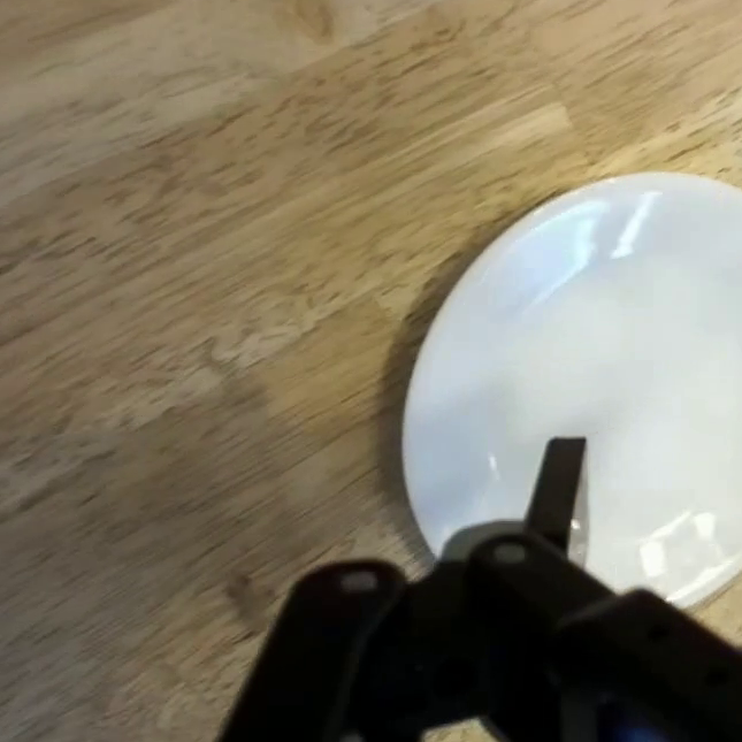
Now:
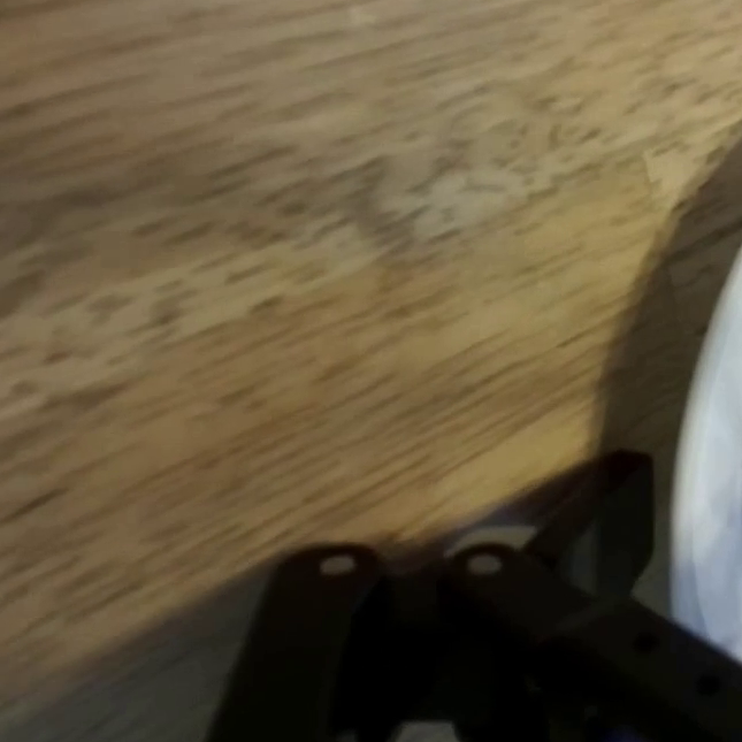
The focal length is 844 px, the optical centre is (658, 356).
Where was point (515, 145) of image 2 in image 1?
[288, 312]
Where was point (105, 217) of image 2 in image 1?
[91, 389]
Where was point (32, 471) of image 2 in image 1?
[84, 487]
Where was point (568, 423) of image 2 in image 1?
[358, 439]
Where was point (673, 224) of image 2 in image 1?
[406, 327]
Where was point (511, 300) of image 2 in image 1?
[303, 385]
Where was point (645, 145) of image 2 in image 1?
[374, 291]
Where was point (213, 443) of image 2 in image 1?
[158, 469]
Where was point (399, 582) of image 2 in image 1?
on the gripper
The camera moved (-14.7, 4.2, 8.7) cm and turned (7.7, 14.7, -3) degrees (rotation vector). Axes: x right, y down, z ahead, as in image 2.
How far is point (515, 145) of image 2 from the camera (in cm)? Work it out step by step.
In image 1: (288, 312)
Lens distortion: small
With the camera's turn undone = (288, 312) rotated by (-7.7, -14.7, 3) degrees = (-10, 399)
Shift in x = -10 − 515 = -525 px
Pixels from centre = -10 − 658 = -668 px
Depth = (focal length × move right − pixels from centre × move ahead) / shift = (844 × (-14.7) − (-668) × 8.7) / (-525) = (-12406.8 − (-5811.6)) / (-525) = -6595.2 / (-525) = 12.6 cm
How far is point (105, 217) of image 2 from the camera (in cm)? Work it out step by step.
In image 1: (91, 389)
Lens distortion: small
With the camera's turn undone = (91, 389) rotated by (-7.7, -14.7, 3) degrees = (-316, 483)
Shift in x = -316 − 105 = -421 px
Pixels from centre = -316 − 658 = -974 px
Depth = (focal length × move right − pixels from centre × move ahead) / shift = (844 × (-14.7) − (-974) × 8.7) / (-421) = (-12406.8 − (-8473.8)) / (-421) = -3933 / (-421) = 9.3 cm
